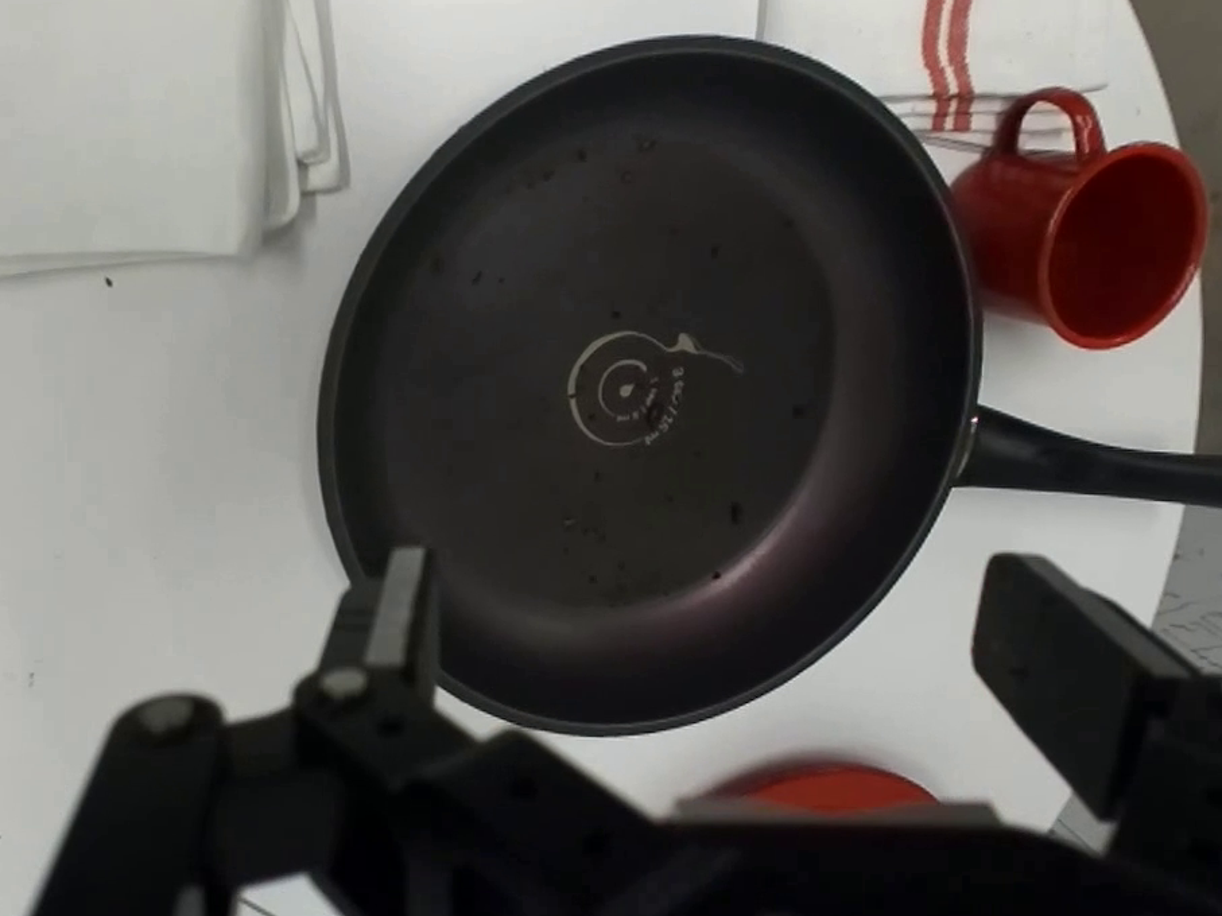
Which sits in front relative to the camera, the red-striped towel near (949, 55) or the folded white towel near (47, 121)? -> folded white towel
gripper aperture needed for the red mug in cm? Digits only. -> 11.1
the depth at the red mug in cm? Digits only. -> 48.0
